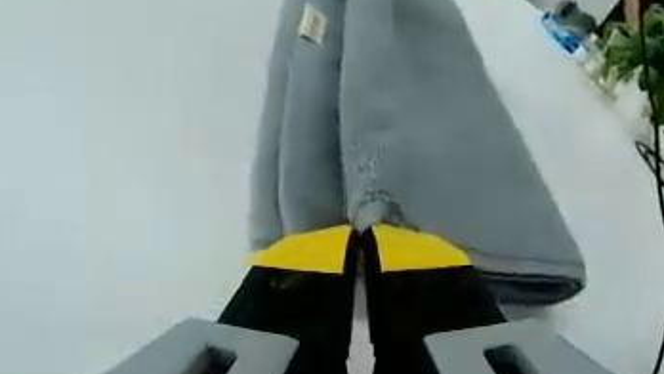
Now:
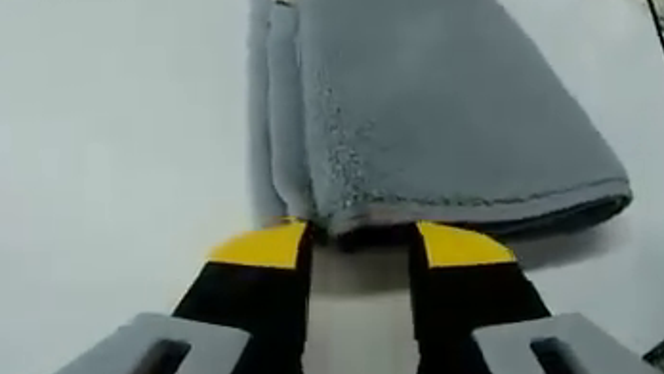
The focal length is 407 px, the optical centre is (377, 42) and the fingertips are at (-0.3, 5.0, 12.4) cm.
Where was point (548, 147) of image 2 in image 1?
[515, 225]
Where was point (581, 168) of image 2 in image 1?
[545, 247]
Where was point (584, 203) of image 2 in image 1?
[543, 275]
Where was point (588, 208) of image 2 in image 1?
[545, 283]
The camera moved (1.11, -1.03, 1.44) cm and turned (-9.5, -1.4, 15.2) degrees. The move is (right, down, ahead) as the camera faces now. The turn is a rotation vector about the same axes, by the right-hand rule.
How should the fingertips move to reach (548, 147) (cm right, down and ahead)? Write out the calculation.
In image 1: (515, 225)
Lens distortion: too large to triangulate
Depth by eye ≈ 16.8 cm
Right of the camera ≈ 7.8 cm
Down from the camera ≈ 4.8 cm
Offset = (right, down, depth) - fingertips = (7.8, 4.8, 16.8) - (-0.3, 5.0, 12.4) = (8.1, -0.2, 4.4) cm
Between the fingers? no
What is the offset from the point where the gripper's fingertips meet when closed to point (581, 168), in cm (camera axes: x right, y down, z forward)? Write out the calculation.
In image 1: (545, 247)
Lens distortion: too large to triangulate
Depth by eye ≈ 16.1 cm
Right of the camera ≈ 9.2 cm
Down from the camera ≈ 5.7 cm
Offset = (right, down, depth) - fingertips = (9.2, 5.7, 16.1) - (-0.3, 5.0, 12.4) = (9.5, 0.7, 3.7) cm
Between the fingers? no
